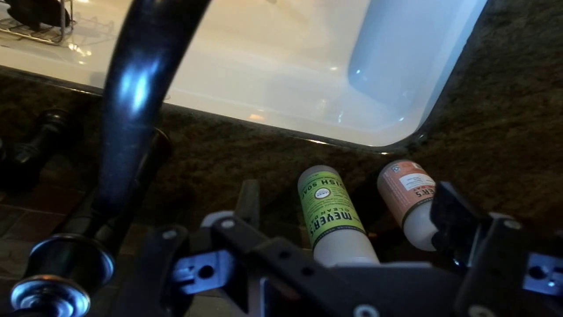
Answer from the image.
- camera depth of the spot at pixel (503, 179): 0.498 m
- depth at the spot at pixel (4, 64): 0.363 m
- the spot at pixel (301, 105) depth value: 0.498 m
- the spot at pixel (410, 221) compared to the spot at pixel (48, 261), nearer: the spot at pixel (48, 261)
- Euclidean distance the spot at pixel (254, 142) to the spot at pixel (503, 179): 0.389 m
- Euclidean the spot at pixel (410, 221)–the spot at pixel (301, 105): 0.232 m
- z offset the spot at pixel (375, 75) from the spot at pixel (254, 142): 0.124 m
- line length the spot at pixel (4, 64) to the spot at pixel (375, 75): 0.508 m
